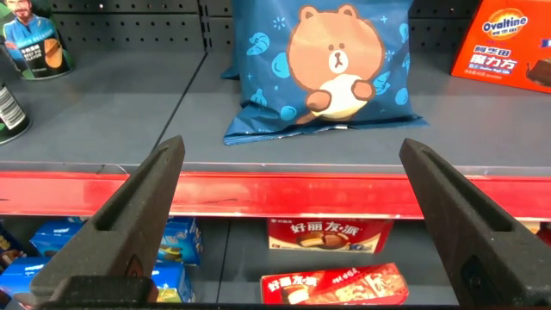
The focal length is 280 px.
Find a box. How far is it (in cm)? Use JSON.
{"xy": [372, 284], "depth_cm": 48.4}
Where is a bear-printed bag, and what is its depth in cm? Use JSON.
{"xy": [320, 65], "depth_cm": 26.4}
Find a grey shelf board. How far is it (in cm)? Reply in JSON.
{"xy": [253, 262], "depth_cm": 61.7}
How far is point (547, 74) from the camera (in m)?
0.349
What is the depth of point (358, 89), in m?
0.274
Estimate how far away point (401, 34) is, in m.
0.254
